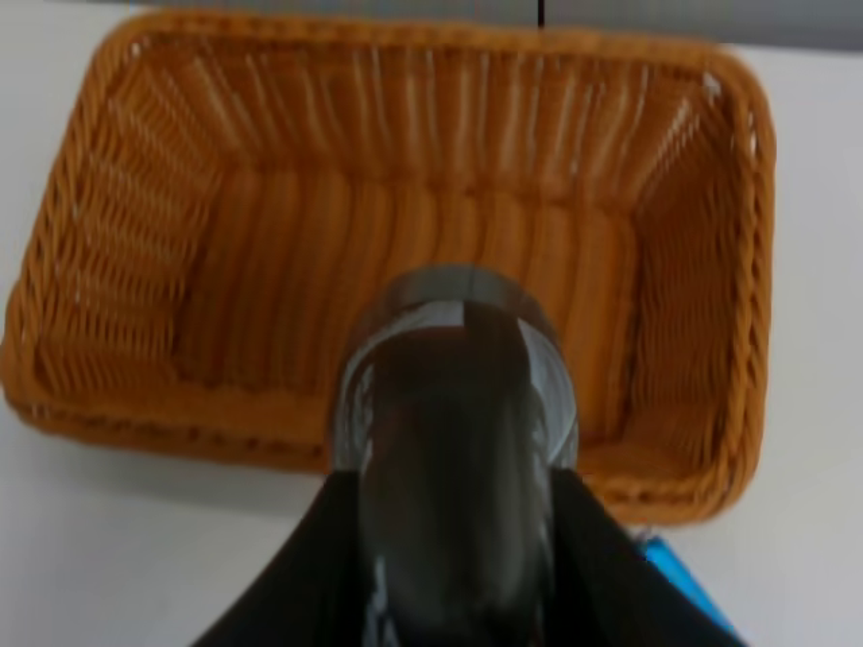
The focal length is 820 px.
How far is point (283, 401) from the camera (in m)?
0.366
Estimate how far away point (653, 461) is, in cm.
31.5
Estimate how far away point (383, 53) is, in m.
0.357
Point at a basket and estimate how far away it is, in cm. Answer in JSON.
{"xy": [256, 169], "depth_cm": 42.7}
